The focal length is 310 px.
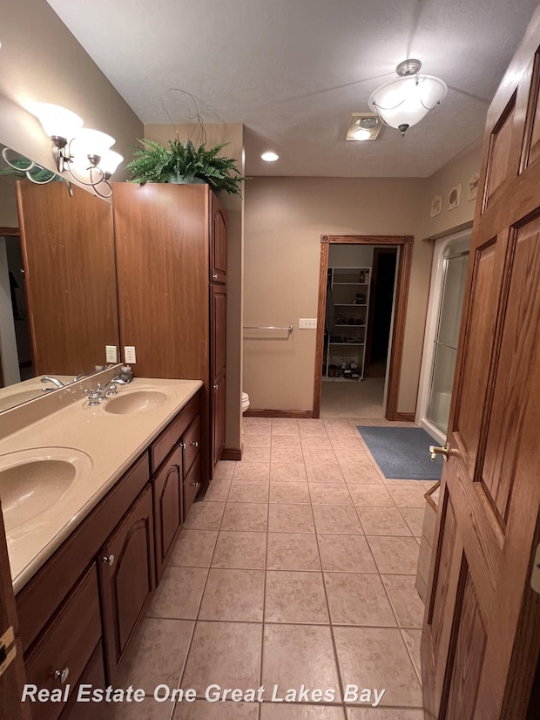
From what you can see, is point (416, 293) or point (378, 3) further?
point (416, 293)

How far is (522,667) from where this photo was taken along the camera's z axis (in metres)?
0.51

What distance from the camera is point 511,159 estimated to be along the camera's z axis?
2.46 ft

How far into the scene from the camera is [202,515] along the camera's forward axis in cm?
208

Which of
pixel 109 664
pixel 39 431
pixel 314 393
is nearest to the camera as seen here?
pixel 109 664

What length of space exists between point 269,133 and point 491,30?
1415 millimetres

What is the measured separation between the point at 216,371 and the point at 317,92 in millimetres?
1883

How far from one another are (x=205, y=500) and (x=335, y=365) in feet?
13.5

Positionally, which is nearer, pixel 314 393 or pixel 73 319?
pixel 73 319

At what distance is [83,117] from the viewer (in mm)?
1685

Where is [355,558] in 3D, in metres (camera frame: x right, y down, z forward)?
(0.48, 1.12, 1.77)

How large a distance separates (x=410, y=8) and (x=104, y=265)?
1945mm

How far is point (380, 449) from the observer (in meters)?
3.08

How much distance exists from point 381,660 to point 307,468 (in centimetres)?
146

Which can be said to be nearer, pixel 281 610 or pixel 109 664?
pixel 109 664

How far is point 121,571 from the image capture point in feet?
3.49

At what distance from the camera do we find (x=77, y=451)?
1126 millimetres

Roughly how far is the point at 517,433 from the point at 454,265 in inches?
125

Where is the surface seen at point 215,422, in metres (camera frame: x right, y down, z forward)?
(-0.40, 0.46, 2.31)

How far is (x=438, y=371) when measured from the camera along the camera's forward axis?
347 centimetres

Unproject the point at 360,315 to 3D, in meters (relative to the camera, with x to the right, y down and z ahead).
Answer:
(1.66, -0.81, 5.81)

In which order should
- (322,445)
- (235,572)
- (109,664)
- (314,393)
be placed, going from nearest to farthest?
(109,664) < (235,572) < (322,445) < (314,393)

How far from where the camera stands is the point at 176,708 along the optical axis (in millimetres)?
1113
